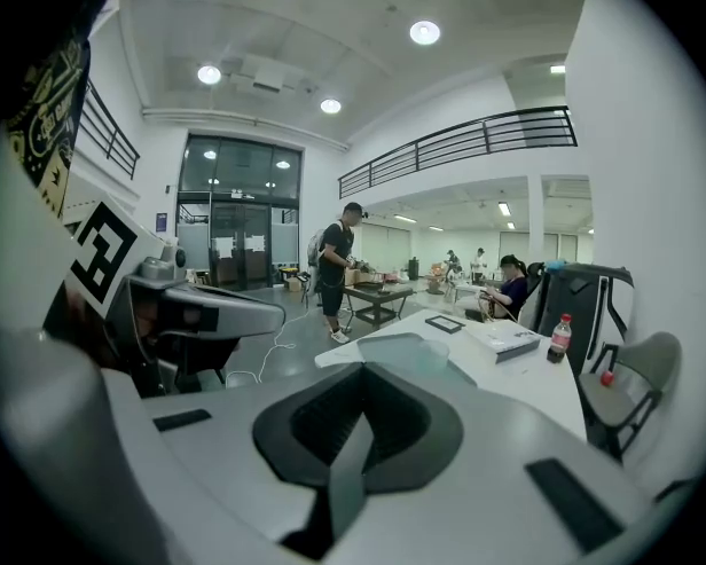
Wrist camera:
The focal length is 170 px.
Which is the more faraway one, pixel x=468, y=353 or pixel x=429, y=170? Tell me briefly. Answer: It would be pixel x=429, y=170.
Report the depth value at the tray at pixel x=387, y=345. Answer in m. Tell me briefly. It may not be in the frame, in which case answer 'unknown'. Answer: 0.58 metres from the camera.
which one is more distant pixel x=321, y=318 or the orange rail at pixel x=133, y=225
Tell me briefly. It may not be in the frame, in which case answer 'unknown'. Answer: unknown
